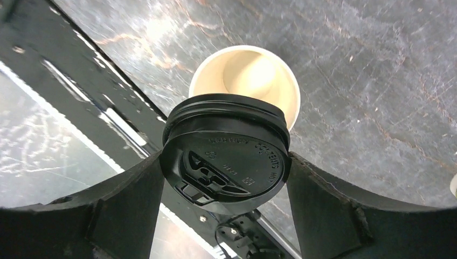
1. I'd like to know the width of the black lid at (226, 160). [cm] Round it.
7 cm
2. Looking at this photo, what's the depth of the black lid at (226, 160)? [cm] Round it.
13 cm
